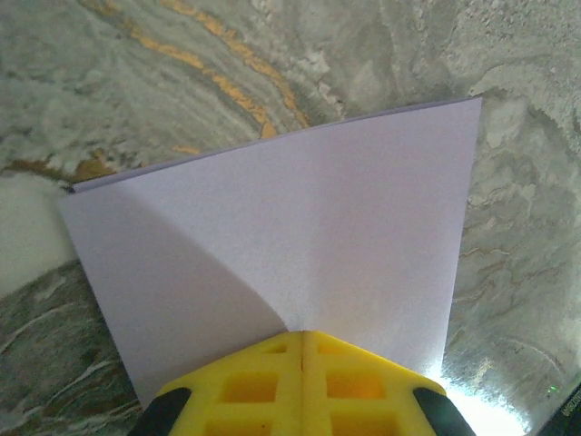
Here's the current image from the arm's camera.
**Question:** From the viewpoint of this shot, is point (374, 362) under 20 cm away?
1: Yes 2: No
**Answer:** 1

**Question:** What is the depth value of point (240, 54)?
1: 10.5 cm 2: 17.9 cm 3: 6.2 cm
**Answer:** 3

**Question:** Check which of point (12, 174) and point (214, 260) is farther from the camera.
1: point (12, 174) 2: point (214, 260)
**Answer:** 2

